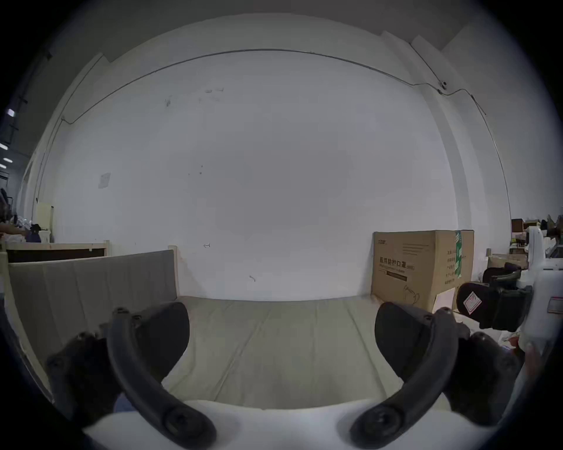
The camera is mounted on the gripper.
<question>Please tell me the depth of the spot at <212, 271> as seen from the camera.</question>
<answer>110.9 cm from the camera.</answer>
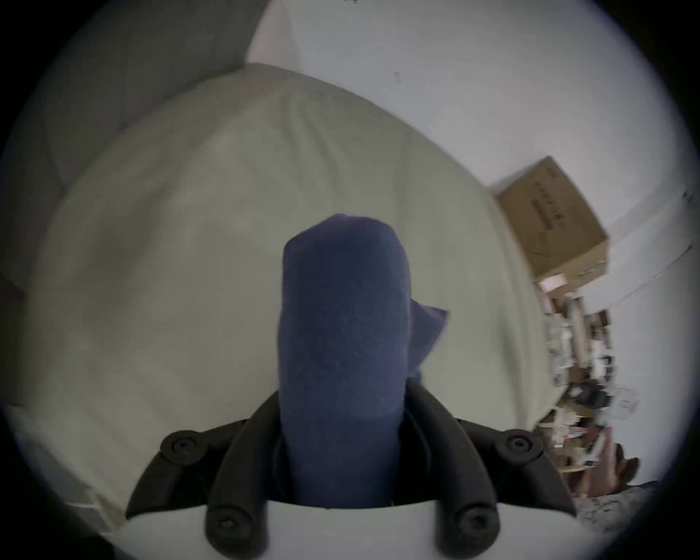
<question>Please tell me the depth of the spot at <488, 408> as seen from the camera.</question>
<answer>26.7 cm from the camera.</answer>
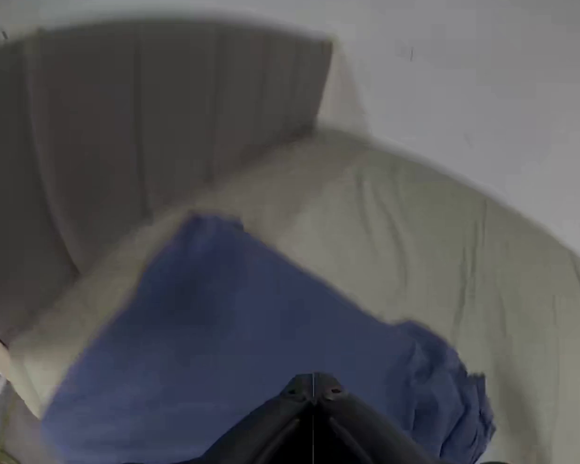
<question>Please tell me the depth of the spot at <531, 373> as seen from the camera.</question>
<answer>28.1 cm from the camera.</answer>
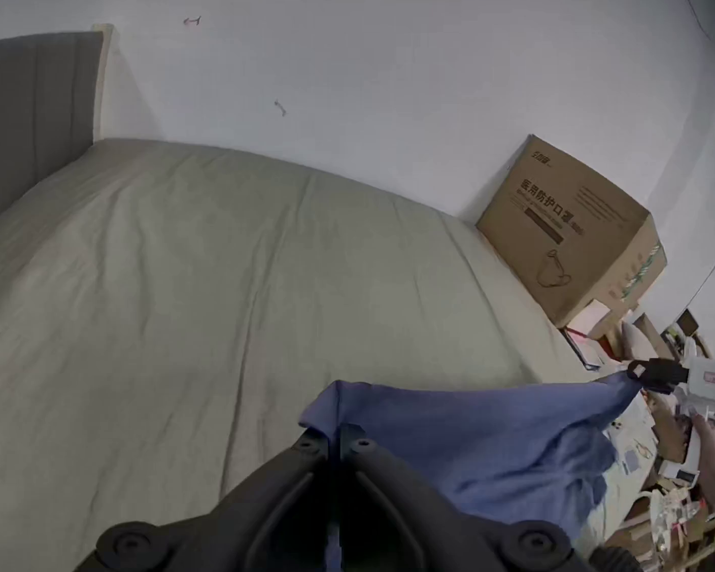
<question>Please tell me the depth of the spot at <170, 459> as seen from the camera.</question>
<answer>18.1 cm from the camera.</answer>
